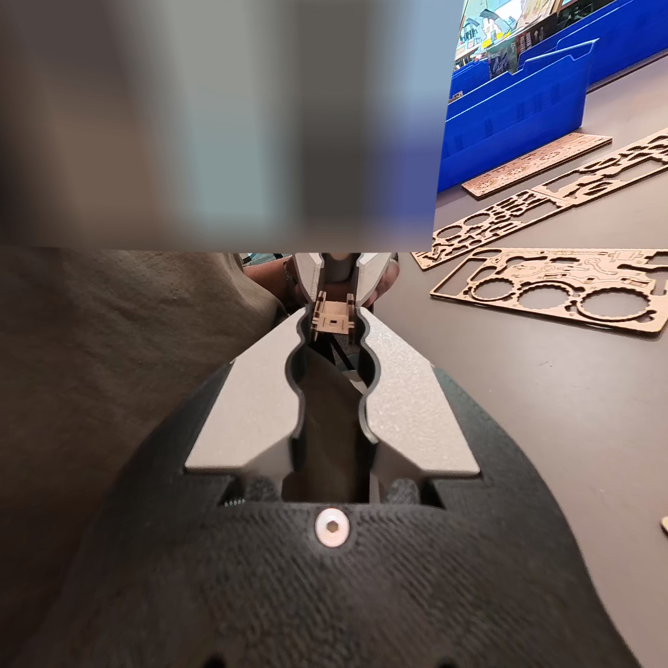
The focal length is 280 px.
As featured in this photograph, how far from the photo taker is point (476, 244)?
33.5 cm

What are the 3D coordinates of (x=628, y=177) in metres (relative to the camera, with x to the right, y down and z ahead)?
(0.310, -0.164, 0.295)

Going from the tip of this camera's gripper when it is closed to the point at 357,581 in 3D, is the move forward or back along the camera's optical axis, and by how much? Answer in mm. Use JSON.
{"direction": "back", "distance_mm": 109}

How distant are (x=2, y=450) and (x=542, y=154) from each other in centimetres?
62.8

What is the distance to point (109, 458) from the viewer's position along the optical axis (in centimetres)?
12.3

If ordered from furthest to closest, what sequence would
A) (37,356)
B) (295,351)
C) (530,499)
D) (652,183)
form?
(652,183), (37,356), (295,351), (530,499)

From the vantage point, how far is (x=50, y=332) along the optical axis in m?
0.128

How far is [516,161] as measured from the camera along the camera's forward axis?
17.73 inches

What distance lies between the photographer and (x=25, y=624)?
0.306 ft

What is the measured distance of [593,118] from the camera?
0.454m

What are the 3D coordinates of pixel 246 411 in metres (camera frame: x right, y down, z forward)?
(-0.024, 0.021, 0.077)

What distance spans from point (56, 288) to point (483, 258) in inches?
13.54

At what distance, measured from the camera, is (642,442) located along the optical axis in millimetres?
135

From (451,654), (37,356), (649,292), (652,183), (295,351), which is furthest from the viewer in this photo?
(652,183)

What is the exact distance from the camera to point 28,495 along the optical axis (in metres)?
0.102

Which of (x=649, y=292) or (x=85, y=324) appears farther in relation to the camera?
(x=649, y=292)

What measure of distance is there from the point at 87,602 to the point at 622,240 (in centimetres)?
36.1

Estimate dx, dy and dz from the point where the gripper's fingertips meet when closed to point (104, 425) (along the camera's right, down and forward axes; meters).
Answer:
(-0.104, 0.056, -0.025)

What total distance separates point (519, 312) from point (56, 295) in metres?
0.298

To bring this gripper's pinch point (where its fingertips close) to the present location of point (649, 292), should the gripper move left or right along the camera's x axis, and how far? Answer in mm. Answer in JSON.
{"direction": "right", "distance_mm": 210}

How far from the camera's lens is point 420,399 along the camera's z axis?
0.081 m

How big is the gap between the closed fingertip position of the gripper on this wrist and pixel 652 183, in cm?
35.4

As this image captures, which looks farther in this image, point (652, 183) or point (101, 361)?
point (652, 183)

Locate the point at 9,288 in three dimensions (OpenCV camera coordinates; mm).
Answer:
(-139, -20, 120)

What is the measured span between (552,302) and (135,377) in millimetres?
290

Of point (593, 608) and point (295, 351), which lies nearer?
point (593, 608)

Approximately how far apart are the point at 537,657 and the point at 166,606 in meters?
0.052
